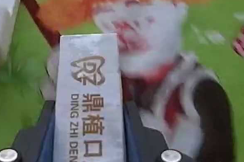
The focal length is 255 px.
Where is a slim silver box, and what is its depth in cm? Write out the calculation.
Pixel: (89, 109)
Edge pixels: (54, 114), (123, 111)
Apparent size = √((123 − 54)² + (114 − 111)²) = 69 px
Physical size ≈ 3.0 cm
Depth = focal length × physical size / apparent size = 255 × 3.0 / 69 = 11.1 cm
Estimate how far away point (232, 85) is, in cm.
13.6
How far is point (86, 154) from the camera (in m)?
0.10
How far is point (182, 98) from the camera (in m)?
0.13
